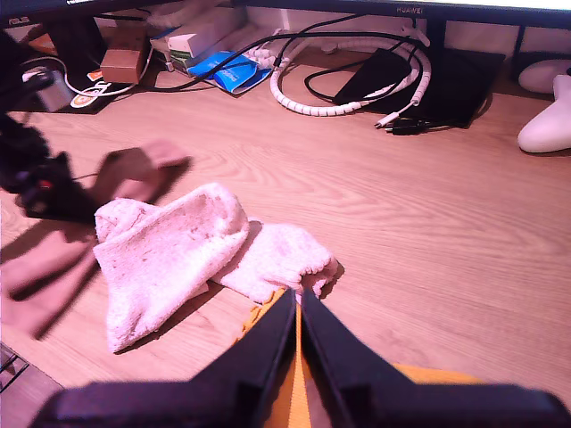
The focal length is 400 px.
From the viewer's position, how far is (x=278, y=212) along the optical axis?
428 millimetres

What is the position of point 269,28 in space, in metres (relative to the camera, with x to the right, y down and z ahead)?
(-0.038, -0.334, 0.720)

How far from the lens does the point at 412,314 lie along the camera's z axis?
1.060ft

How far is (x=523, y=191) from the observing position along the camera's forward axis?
39.4 centimetres

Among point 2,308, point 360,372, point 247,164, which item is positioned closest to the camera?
point 360,372

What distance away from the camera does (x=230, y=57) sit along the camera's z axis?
62.1 cm

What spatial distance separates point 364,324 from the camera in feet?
1.061

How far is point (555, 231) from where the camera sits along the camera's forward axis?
1.169ft

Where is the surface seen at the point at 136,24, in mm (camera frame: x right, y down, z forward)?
(-277, -342, 725)

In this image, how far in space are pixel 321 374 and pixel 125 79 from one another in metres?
0.676

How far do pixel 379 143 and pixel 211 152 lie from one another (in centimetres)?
21.4

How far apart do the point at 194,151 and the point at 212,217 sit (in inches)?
8.03

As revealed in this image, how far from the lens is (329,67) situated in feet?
2.079

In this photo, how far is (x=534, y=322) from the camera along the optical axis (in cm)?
30.3

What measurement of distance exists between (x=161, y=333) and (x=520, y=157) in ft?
1.303

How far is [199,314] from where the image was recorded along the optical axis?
0.355 meters

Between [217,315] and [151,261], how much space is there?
0.074 meters

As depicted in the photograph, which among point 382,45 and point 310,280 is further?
point 382,45

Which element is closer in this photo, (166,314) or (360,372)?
(360,372)

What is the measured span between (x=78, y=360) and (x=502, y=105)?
1.738 feet

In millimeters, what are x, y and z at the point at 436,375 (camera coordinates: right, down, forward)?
(98, 108, 273)

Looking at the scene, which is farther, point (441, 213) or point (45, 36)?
point (45, 36)

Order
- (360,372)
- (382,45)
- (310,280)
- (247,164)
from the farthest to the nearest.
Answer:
(382,45) → (247,164) → (310,280) → (360,372)
